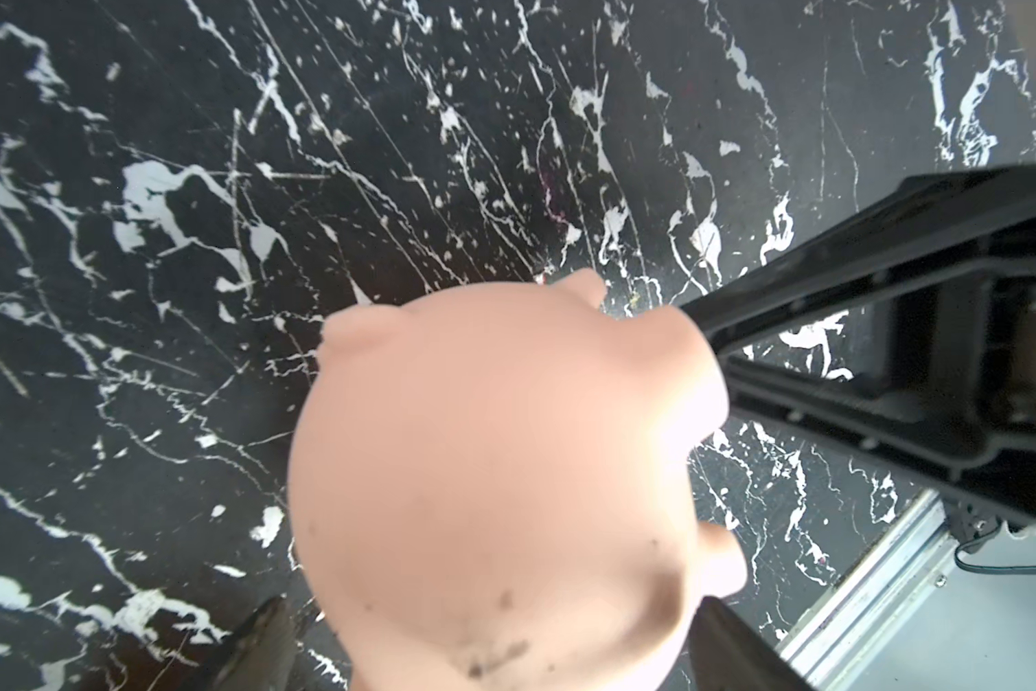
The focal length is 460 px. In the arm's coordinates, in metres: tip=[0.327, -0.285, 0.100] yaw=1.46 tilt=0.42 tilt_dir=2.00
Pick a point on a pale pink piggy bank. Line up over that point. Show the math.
Pale pink piggy bank: at (513, 562)
Where the gripper would land: (414, 449)
Gap right in the image ≈ -0.001 m
Gap up in the image ≈ 0.021 m, ignoring height (the point only appears below the landing spot because of the viewpoint)
Image right, in the arm's axes = (cos(yaw), sin(yaw)) = (cos(1.46), sin(1.46)) = (0.111, 0.994)
Image up, in the arm's axes = (-sin(yaw), cos(yaw)) = (-0.994, 0.111)
Move = gap right * image right + gap up * image up = -0.001 * (0.111, 0.994) + 0.021 * (-0.994, 0.111) = (-0.021, 0.001) m
Goal = tip + move = (0.327, -0.285) + (-0.021, 0.001) = (0.306, -0.284) m
Distance to move = sqrt((-0.021)^2 + 0.001^2) = 0.021 m
Lined up before the move (within 0.02 m)? 0.021 >= 0.02, so no
